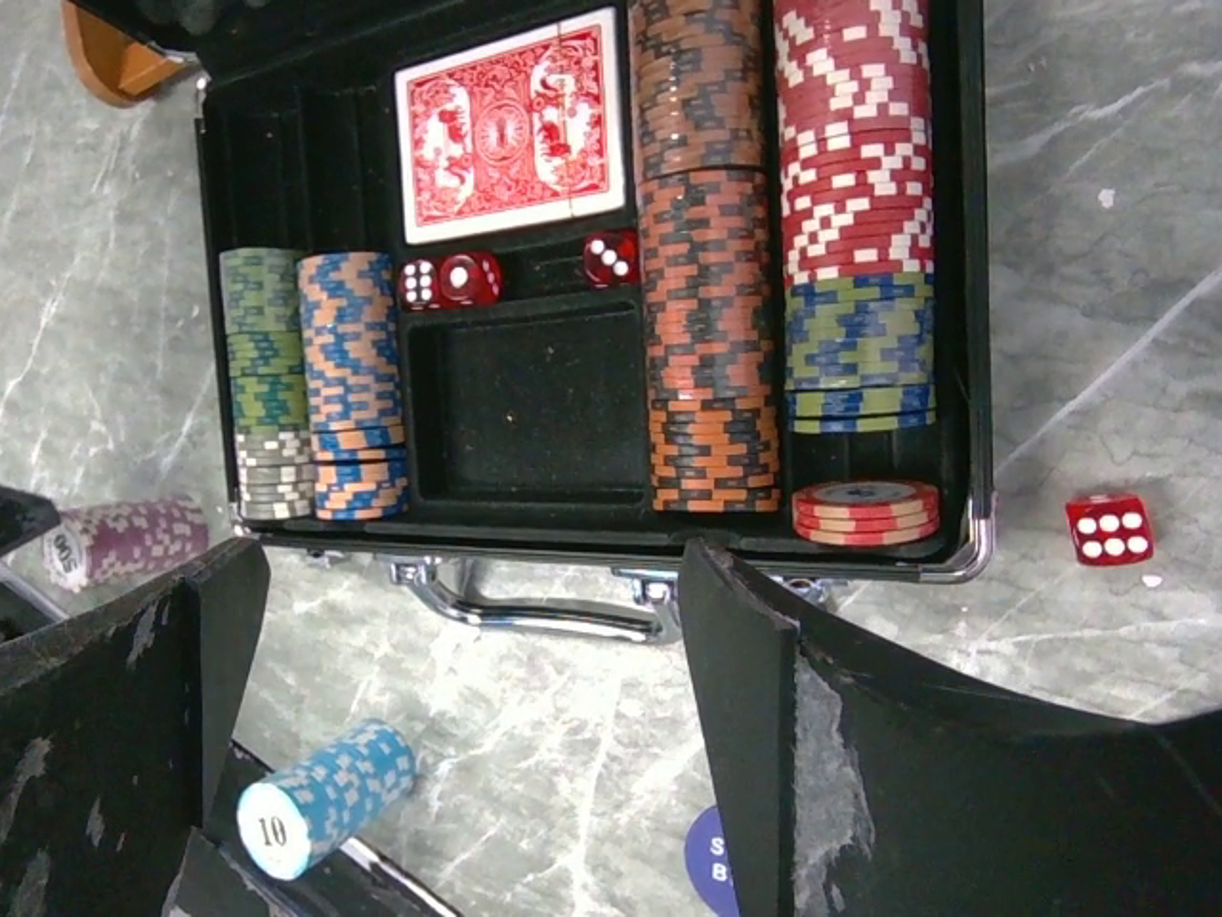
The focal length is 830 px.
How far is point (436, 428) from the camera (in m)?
0.339
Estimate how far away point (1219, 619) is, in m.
0.226
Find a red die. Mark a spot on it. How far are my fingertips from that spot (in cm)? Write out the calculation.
Where the fingertips would meet: pixel (471, 559), depth ≈ 14.9 cm
Red die: pixel (1110, 526), depth ≈ 22.2 cm
Ahead = object depth − fingertip depth = 22.2 − 14.9 = 7.3 cm
Right of the fingertips ≈ 17.0 cm
Down from the fingertips ≈ 0.1 cm
Distance = √(ahead² + right² + down²) = √(7.3² + 17.0² + 0.1²) = 18.5 cm
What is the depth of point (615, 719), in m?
0.324
